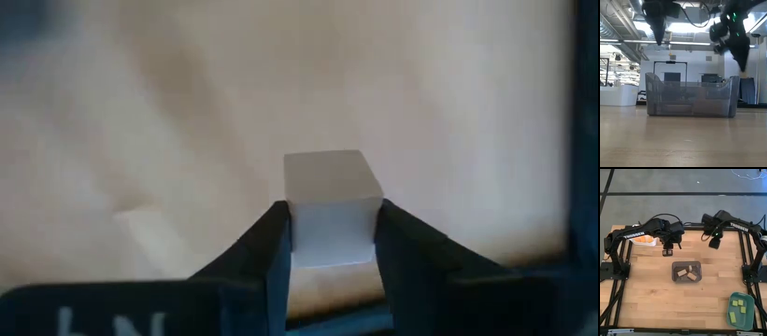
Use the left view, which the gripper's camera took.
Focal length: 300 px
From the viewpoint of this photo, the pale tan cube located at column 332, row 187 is 9.8 cm away.
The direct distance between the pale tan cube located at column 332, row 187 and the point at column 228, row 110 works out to 15.0 cm.
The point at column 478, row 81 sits 21.5 cm from the camera.
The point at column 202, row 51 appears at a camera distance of 20.5 cm.
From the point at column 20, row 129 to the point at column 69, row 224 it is 9.2 cm.
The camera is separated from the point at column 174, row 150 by 24.0 cm.
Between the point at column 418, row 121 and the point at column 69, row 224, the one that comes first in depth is the point at column 418, row 121.
